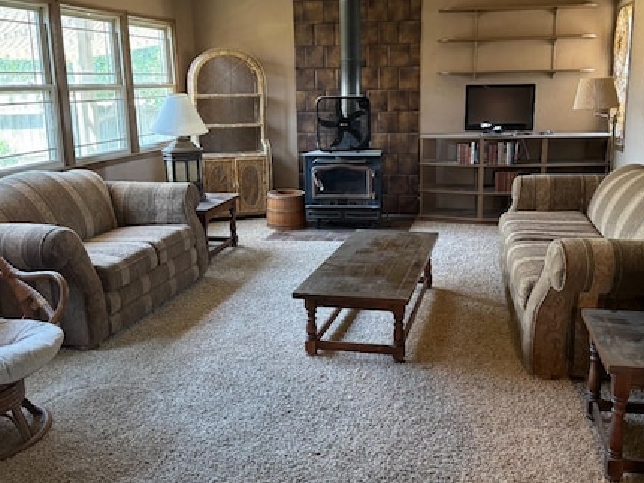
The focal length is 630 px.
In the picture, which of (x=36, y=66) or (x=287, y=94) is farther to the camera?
(x=287, y=94)

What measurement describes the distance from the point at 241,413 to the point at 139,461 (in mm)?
482

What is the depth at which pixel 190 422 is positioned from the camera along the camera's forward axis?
2.74 meters

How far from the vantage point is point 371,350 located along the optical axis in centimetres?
324

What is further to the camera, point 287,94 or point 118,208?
point 287,94

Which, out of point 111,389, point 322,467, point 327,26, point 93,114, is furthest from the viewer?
point 327,26

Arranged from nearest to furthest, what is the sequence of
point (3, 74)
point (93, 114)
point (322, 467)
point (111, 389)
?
1. point (322, 467)
2. point (111, 389)
3. point (3, 74)
4. point (93, 114)

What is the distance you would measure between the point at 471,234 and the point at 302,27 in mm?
2904

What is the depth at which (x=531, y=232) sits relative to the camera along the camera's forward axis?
399cm

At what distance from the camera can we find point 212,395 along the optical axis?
2.97m

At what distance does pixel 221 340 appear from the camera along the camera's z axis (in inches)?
142

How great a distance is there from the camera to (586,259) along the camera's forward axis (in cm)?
270

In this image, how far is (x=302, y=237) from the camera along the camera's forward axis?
5.99m

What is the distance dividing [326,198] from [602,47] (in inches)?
125

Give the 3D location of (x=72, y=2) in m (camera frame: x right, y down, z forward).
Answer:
(-1.96, -1.88, 5.01)

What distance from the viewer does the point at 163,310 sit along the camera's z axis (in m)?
4.14

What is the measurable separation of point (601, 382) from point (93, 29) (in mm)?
4883

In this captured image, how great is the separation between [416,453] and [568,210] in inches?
116

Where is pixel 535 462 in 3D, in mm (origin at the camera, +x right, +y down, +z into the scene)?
(801, 827, 2349)

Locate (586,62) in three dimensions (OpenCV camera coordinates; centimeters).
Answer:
(269, -182, 623)

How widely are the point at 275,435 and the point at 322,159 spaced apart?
4.01 m

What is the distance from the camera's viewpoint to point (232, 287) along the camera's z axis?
4.55 m

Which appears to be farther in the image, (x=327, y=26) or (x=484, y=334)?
(x=327, y=26)
